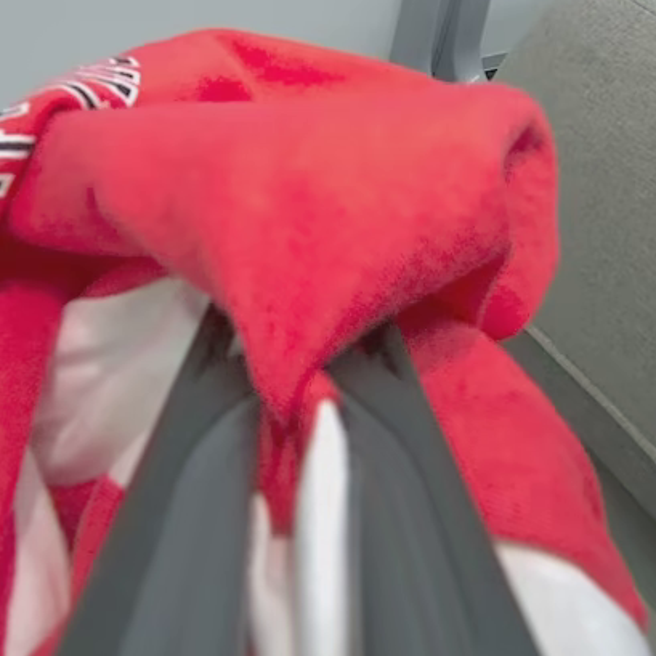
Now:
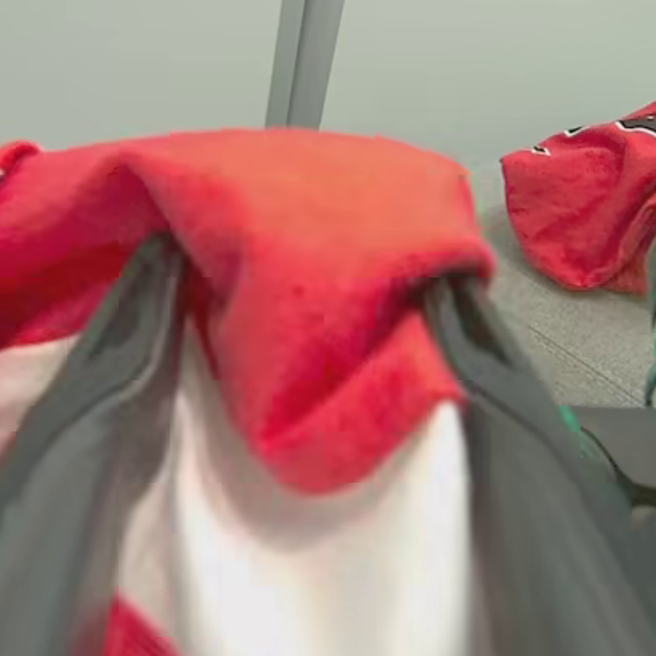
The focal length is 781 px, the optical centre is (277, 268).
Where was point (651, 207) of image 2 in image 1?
out of view
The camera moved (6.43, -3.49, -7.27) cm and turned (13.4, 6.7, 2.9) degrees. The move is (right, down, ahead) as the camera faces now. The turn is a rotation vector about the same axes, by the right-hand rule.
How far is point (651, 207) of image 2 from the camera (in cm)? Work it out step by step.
In image 1: out of view, so can't triangulate
Depth ≈ 45.9 cm
